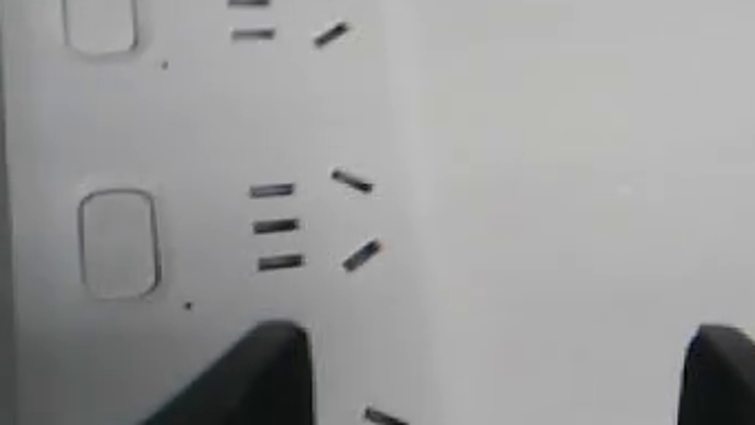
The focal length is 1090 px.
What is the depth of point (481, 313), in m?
0.229
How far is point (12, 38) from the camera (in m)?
0.183
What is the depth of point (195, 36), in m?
0.193
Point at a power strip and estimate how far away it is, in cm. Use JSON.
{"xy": [209, 164], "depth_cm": 18.7}
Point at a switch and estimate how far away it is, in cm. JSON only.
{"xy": [116, 220], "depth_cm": 17.9}
